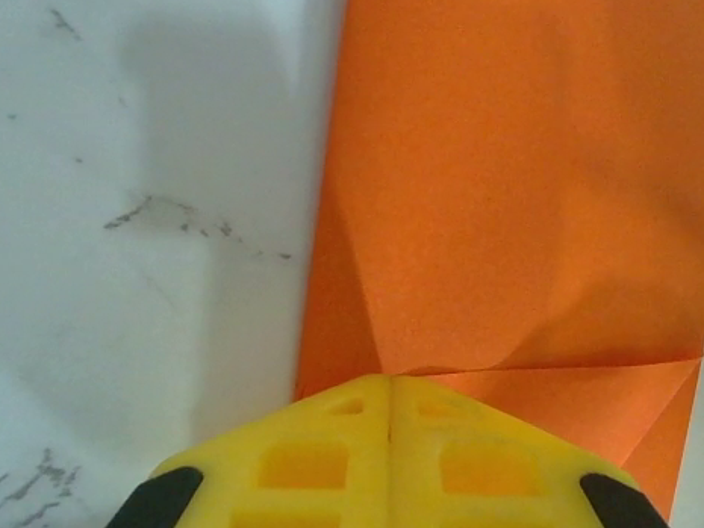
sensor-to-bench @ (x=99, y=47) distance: 6.8 centimetres.
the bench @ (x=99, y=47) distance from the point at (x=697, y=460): 15.1 centimetres.
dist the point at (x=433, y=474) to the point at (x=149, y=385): 3.8 centimetres.
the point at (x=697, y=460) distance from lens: 14.0 centimetres.
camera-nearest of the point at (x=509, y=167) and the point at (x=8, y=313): The point at (x=8, y=313).
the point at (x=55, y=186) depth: 6.9 centimetres.
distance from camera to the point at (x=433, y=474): 6.4 centimetres.
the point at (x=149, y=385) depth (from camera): 7.9 centimetres.
